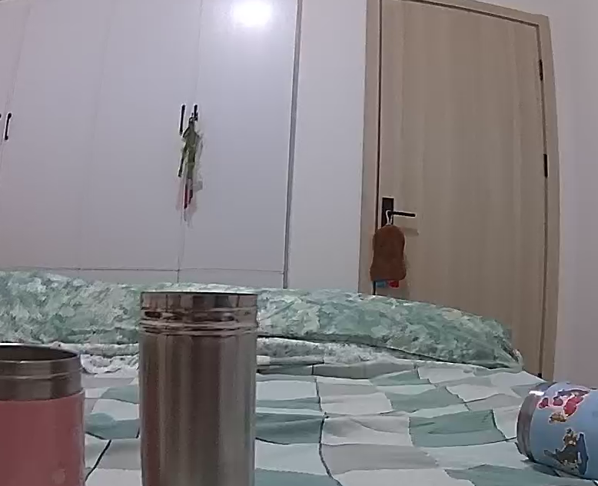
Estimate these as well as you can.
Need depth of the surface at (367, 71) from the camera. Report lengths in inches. 96.9 inches
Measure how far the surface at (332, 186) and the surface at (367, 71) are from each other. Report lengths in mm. 557 millimetres
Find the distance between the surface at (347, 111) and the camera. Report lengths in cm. 243.1 centimetres
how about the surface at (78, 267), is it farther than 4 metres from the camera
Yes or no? No
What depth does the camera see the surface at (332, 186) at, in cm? 238.7 centimetres
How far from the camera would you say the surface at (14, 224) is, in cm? 226.1 centimetres
